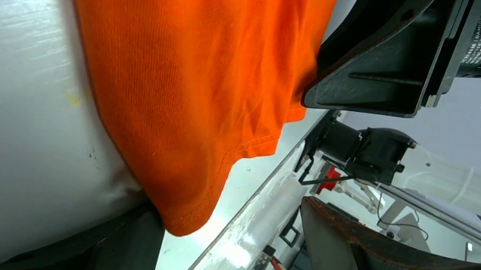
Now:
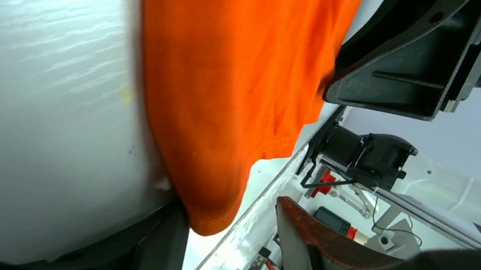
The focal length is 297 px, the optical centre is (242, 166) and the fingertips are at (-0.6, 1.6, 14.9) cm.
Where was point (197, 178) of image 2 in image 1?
[161, 178]
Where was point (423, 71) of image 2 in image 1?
[401, 68]
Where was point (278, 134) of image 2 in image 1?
[257, 132]
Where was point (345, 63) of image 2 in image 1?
[326, 63]
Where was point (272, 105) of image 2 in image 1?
[244, 104]
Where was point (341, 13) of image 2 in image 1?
[307, 11]
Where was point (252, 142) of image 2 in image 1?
[229, 142]
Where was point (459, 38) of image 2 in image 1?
[432, 34]
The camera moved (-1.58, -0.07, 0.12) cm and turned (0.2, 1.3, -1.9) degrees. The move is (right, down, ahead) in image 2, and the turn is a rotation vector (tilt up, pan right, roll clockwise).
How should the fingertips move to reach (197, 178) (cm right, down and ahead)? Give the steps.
Match in image 1: (161, 178)
Lens distortion: small
With the camera's turn undone = (161, 178) rotated by (-0.2, -1.3, 1.9) degrees = (153, 176)
Parallax in x = 153 - 197 = -44 px
Pixels from centre = 153 - 242 = -89 px
Depth = (focal length · move right - pixels from centre · move ahead) / parallax = (297 · (-1.58) - (-89) · 0.12) / (-44) = (-469.26 - (-10.68)) / (-44) = -458.58 / (-44) = 10.4 cm
Right of the camera = (x - centre x) · depth / focal length = (197 - 242) · 10.4 / 297 = -1.6 cm
Down from the camera = (y - centre y) · depth / focal length = (178 - 166) · 10.4 / 297 = 0.4 cm
Offset = (right, down, depth) - fingertips = (-1.6, 0.4, 10.4) - (-0.6, 1.6, 14.9) = (-1.0, -1.2, -4.5) cm
Would the fingertips close on that exact spot? no
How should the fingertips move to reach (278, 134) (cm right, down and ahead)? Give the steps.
Match in image 1: (257, 132)
Lens distortion: small
With the camera's turn undone = (257, 132) rotated by (-0.2, -1.3, 1.9) degrees = (251, 133)
Parallax in x = 251 - 278 = -27 px
Pixels from centre = 251 - 242 = 9 px
Depth = (focal length · move right - pixels from centre · move ahead) / parallax = (297 · (-1.58) - 9 · 0.12) / (-27) = (-469.26 - 1.08) / (-27) = -470.34 / (-27) = 17.4 cm
Right of the camera = (x - centre x) · depth / focal length = (278 - 242) · 17.4 / 297 = 2.1 cm
Down from the camera = (y - centre y) · depth / focal length = (134 - 166) · 17.4 / 297 = -1.9 cm
Offset = (right, down, depth) - fingertips = (2.1, -1.9, 17.4) - (-0.6, 1.6, 14.9) = (2.7, -3.5, 2.5) cm
Would the fingertips close on that exact spot? no
